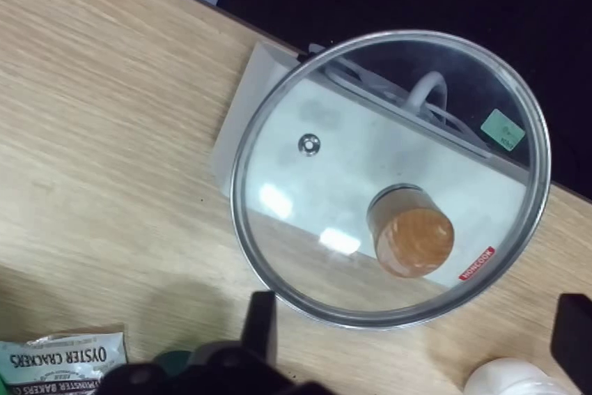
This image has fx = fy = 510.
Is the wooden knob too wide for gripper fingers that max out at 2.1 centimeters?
yep

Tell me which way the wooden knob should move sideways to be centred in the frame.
left

